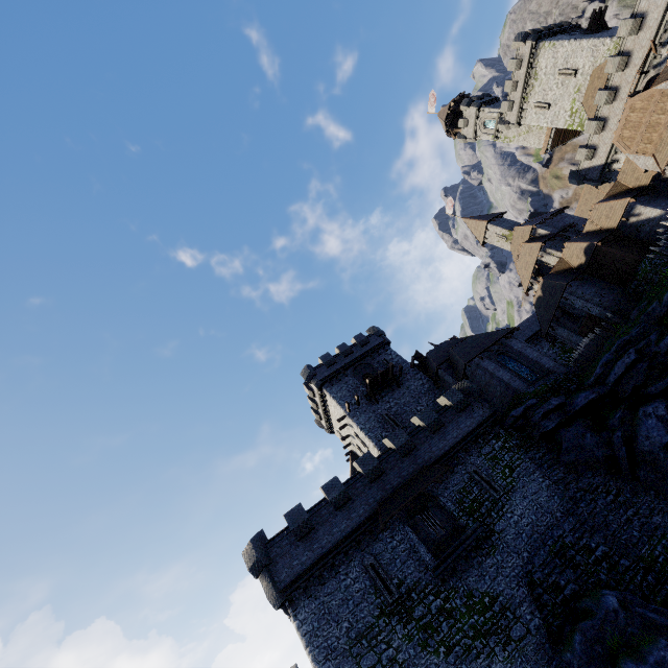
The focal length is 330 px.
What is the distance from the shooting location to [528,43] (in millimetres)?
46219

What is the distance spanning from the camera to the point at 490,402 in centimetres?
2673

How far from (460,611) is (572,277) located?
96.7 feet

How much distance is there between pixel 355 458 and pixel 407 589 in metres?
19.3

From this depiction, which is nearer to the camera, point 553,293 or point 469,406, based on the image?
point 469,406

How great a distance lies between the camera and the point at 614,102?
38.2 metres

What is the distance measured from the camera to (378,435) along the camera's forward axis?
32531mm

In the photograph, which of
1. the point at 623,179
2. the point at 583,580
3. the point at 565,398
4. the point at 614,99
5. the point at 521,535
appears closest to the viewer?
the point at 583,580

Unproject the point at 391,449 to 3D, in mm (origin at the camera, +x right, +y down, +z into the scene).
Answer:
(4352, 8665, 25094)

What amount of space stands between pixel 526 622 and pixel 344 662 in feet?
32.0

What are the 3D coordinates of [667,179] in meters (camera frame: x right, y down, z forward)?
(29.13, -13.54, 29.17)

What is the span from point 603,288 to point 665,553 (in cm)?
2163

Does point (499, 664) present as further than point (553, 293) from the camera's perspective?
No

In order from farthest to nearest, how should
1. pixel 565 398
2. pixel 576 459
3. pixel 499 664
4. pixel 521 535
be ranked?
pixel 565 398 → pixel 576 459 → pixel 521 535 → pixel 499 664

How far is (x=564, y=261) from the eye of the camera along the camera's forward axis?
114 ft

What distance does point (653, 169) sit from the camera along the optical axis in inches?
1077

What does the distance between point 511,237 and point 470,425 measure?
109 feet

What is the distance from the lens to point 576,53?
4303 cm

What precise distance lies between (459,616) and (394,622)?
358 centimetres

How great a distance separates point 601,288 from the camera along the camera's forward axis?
3088cm

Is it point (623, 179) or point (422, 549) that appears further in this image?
point (623, 179)

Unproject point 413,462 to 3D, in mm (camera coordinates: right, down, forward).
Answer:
(5767, 9311, 24125)

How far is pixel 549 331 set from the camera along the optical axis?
117 feet
